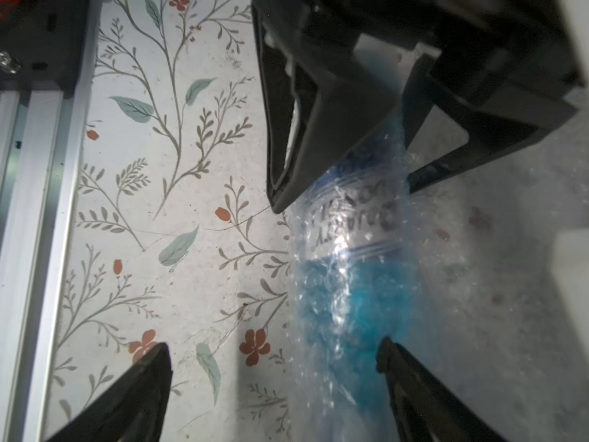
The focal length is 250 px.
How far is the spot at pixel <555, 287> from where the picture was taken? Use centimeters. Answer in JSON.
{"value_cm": 17.3}

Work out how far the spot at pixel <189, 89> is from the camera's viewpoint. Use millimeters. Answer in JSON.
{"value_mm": 176}

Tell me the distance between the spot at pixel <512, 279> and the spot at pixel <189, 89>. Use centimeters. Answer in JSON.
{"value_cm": 25.4}

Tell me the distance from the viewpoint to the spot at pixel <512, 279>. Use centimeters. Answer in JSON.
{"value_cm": 17.2}

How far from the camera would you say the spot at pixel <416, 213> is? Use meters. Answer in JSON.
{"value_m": 0.174}

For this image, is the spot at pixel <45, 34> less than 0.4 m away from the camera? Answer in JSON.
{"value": true}

